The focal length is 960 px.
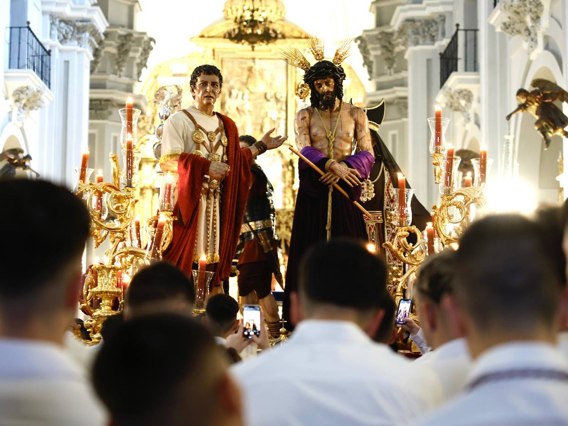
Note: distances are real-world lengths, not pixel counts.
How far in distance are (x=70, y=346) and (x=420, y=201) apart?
1710 centimetres

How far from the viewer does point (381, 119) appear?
1047 cm

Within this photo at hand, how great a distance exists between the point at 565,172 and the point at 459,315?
33.2ft

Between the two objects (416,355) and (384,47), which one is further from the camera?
(384,47)

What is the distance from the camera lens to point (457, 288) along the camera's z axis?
7.16 ft

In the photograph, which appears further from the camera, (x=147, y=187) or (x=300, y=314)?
(x=147, y=187)

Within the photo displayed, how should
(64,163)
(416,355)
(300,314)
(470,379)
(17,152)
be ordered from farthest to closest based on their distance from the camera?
1. (64,163)
2. (17,152)
3. (416,355)
4. (300,314)
5. (470,379)

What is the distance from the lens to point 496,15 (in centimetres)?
1451

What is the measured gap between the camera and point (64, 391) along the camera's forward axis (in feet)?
6.54

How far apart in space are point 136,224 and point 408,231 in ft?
7.85

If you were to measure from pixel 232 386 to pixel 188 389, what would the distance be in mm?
91

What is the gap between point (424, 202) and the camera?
20.0m

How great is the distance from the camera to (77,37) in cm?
2017

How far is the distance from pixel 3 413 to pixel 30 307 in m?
0.30

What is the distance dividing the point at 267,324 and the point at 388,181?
2895mm

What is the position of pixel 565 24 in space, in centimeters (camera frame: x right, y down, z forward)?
(348, -232, 1193)

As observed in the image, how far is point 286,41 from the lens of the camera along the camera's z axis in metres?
22.8

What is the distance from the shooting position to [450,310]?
2670 mm

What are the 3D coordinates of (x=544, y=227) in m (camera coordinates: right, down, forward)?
(0.80, 0.04, 2.95)

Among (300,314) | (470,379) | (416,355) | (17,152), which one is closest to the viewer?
(470,379)

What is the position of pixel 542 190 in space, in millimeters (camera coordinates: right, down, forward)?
(4165, -363, 15554)

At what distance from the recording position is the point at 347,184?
7693 millimetres

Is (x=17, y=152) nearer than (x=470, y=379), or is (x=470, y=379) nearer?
(x=470, y=379)
